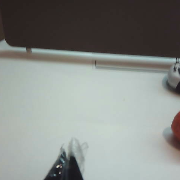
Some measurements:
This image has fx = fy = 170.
Given pixel (x=138, y=106) and pixel (x=82, y=77), return the one farther from the camera. -> Pixel (x=82, y=77) is the farther one.
How far away does pixel (x=132, y=23) sit from the point where this was shot? -> Roughly 703 mm.
What depth does the camera see pixel (x=107, y=67) at? -> Pixel (x=107, y=67) sits about 697 mm away.
Is the distance from the camera to pixel (x=36, y=93) greater than the distance to pixel (x=39, y=58)? -> no
Compute the depth of pixel (x=85, y=114) in camera coordinates. -> The camera is 412 mm from pixel (x=85, y=114).
Now find how far pixel (x=36, y=93) is from pixel (x=39, y=58). -> Close to 309 mm.
